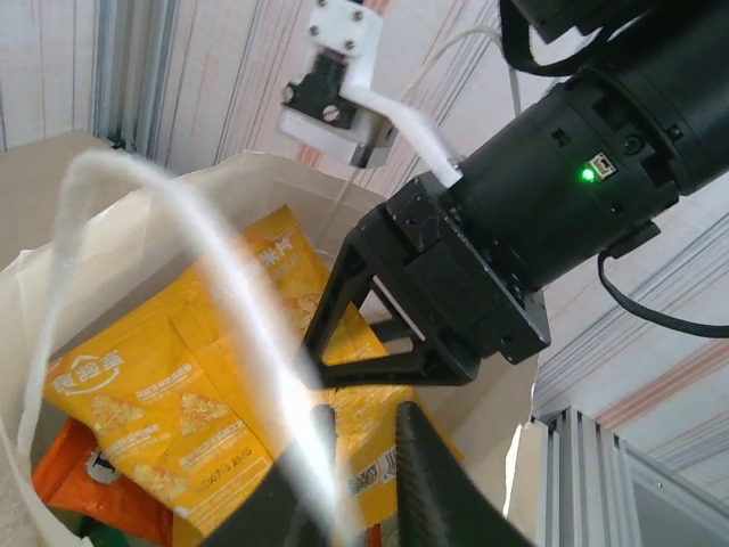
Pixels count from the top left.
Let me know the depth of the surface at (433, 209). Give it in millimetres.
131 millimetres.
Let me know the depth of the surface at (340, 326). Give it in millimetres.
196 millimetres.
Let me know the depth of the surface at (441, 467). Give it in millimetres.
66 millimetres.
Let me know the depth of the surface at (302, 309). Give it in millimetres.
209 millimetres.
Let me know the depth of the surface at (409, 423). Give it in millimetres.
81 millimetres.
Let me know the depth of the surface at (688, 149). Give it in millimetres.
124 millimetres.
